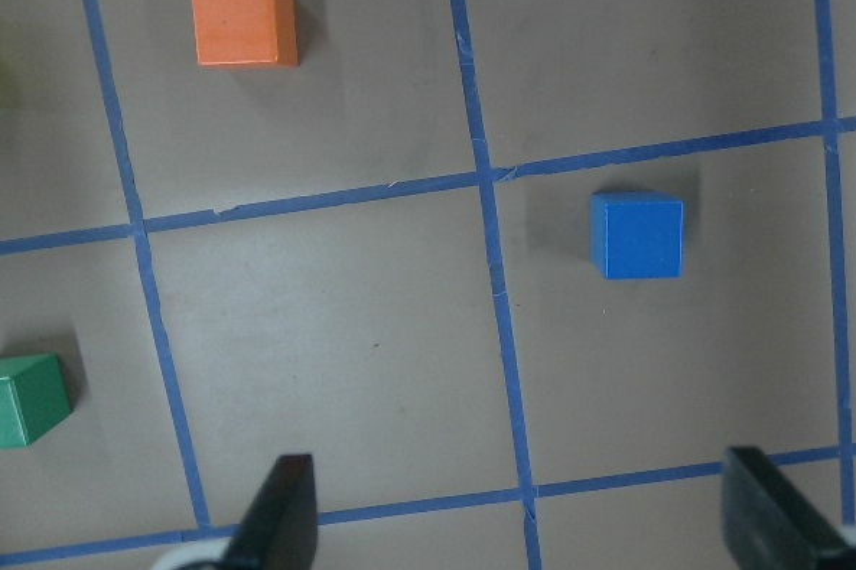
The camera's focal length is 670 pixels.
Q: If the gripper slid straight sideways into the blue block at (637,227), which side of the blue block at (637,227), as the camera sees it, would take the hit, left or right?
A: left
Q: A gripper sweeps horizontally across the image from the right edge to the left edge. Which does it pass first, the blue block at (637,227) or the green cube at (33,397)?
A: the blue block
